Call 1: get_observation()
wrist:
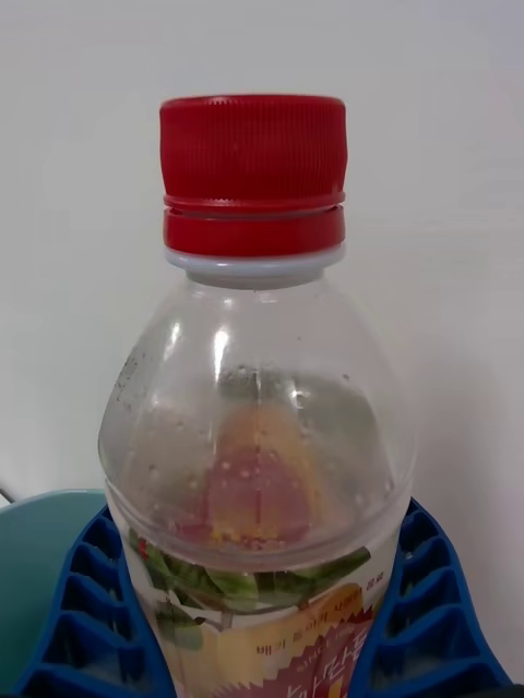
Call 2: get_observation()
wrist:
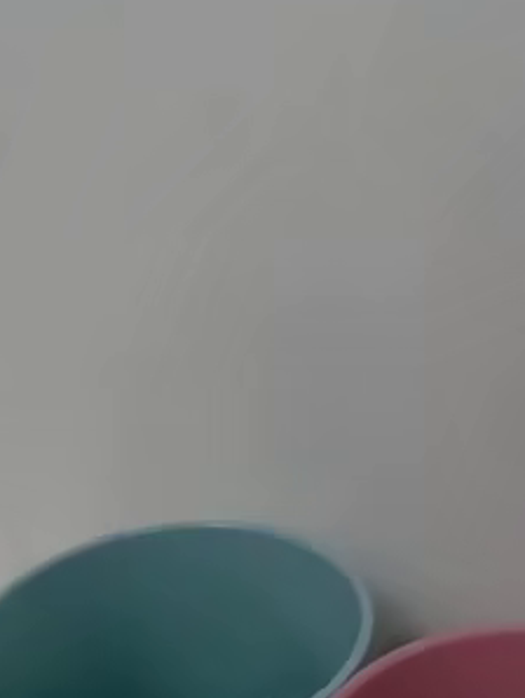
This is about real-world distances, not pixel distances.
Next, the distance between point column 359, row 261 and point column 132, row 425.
~21 cm

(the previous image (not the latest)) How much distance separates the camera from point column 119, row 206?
~28 cm

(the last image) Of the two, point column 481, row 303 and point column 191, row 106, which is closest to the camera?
Point column 481, row 303

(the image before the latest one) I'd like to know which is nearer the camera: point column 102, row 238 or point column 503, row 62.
Point column 503, row 62

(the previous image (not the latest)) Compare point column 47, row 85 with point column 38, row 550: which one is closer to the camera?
Point column 47, row 85

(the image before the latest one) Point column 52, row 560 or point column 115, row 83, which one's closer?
Point column 115, row 83

